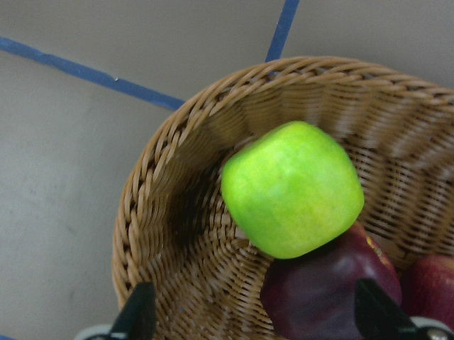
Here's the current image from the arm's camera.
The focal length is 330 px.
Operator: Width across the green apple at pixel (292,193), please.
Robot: Roughly 0.076 m.
